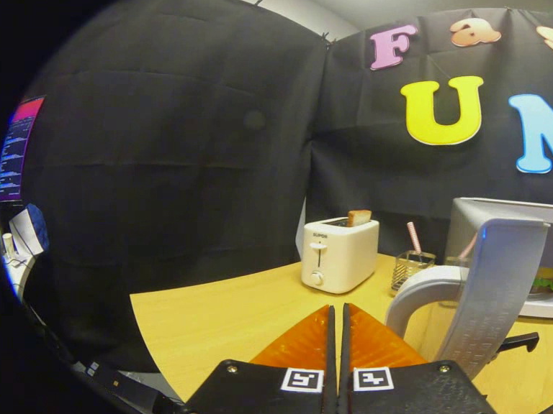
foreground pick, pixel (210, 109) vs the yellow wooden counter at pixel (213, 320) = yellow wooden counter at pixel (213, 320)
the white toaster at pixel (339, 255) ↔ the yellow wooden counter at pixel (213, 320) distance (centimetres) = 29.4
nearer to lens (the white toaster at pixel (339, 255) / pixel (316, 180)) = white toaster at pixel (339, 255)
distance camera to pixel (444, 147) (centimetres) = 58.1
